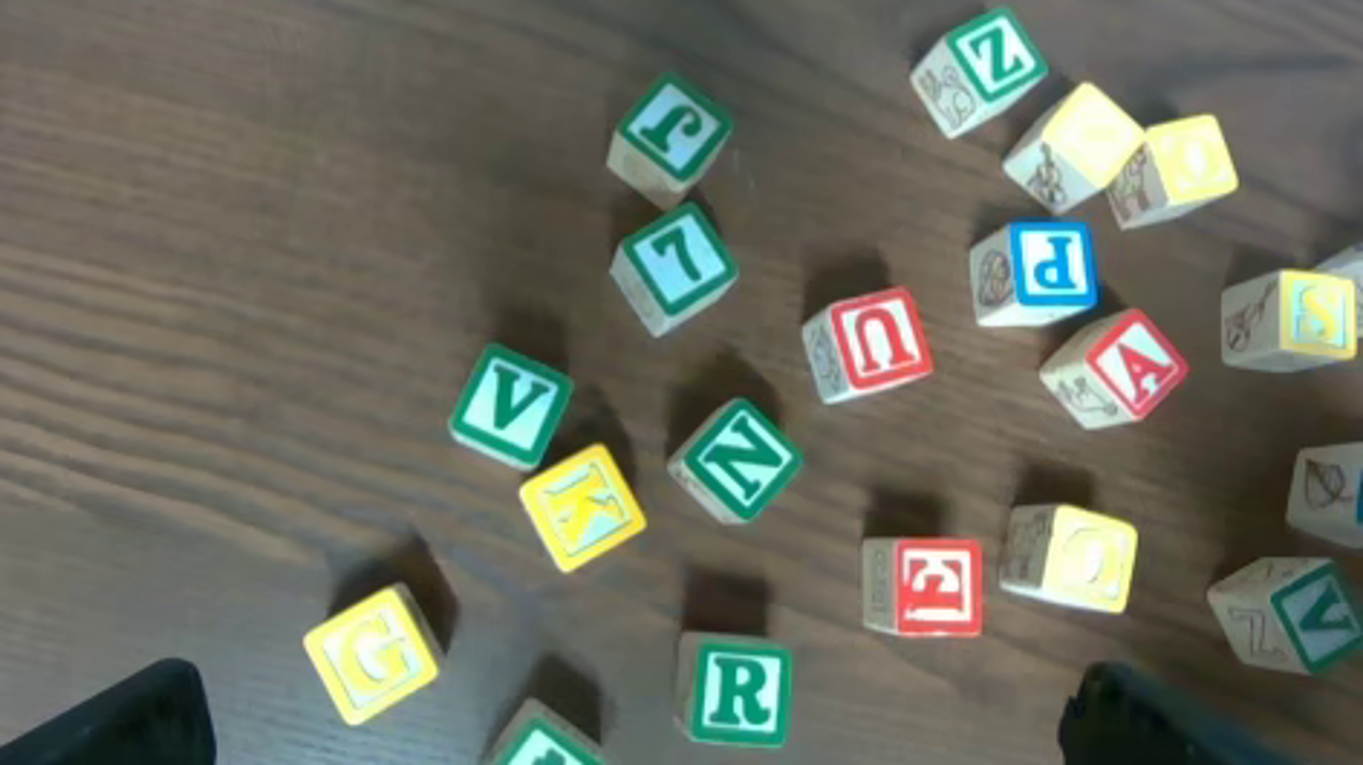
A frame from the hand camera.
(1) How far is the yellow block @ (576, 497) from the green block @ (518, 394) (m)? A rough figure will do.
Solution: 0.04 m.
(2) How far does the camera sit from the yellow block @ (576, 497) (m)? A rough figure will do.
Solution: 0.29 m.
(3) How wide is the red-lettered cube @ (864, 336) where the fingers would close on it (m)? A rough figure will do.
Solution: 0.04 m.
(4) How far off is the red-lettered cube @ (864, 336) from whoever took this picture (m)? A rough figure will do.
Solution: 0.31 m.
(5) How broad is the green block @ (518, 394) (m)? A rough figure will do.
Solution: 0.03 m.
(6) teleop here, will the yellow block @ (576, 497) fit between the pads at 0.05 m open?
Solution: Yep.
